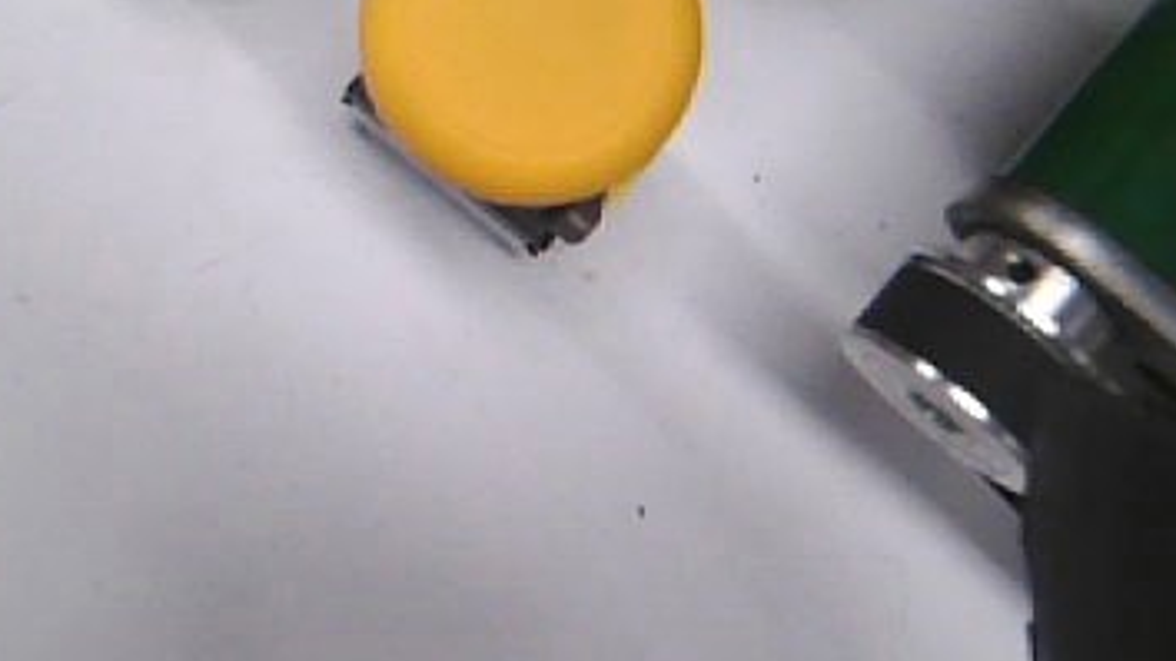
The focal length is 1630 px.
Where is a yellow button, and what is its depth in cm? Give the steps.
Position in the image: (526, 8)
Opposite edges: (360, 34), (699, 34)
Size in the image = 699 - 360 = 339 px
Physical size ~ 3.8 cm
Distance = focal length * physical size / size in the image = 1630 * 3.8 / 339 = 18.3 cm
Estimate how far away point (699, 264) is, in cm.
25.2
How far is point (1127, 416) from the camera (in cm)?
10.1
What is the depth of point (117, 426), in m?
0.244
